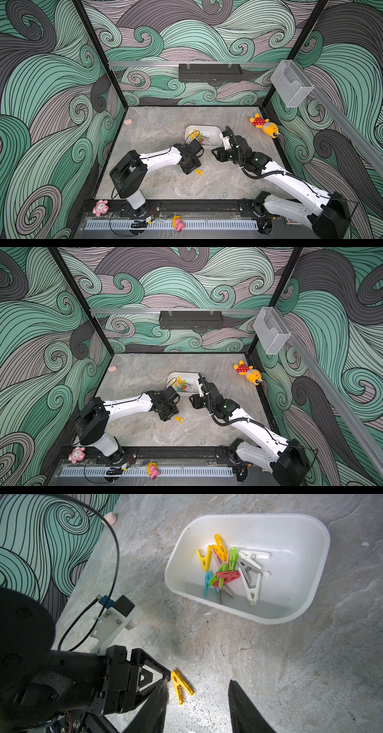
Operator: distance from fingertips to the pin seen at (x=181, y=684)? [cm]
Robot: 17.7 centimetres
